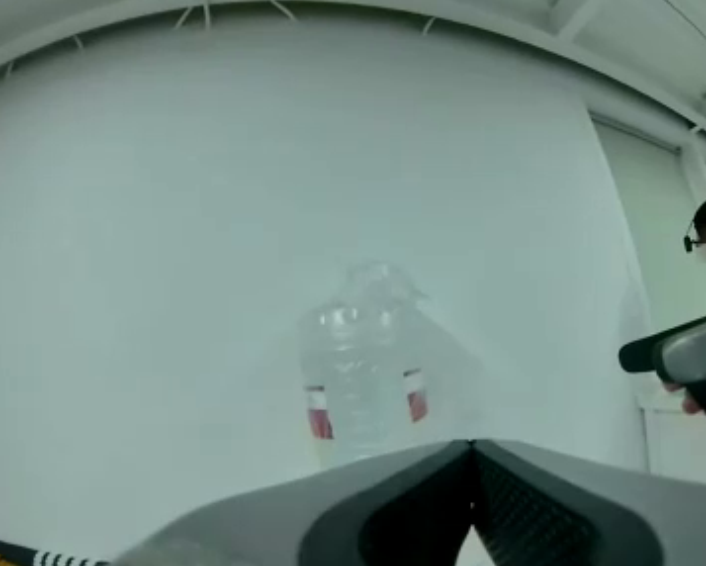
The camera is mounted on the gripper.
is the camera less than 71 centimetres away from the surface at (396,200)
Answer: nope
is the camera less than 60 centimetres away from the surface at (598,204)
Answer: nope
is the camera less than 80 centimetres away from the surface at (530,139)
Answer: nope
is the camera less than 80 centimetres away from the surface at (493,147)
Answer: nope
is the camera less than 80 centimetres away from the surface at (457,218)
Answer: nope
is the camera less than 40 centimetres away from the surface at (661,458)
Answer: nope
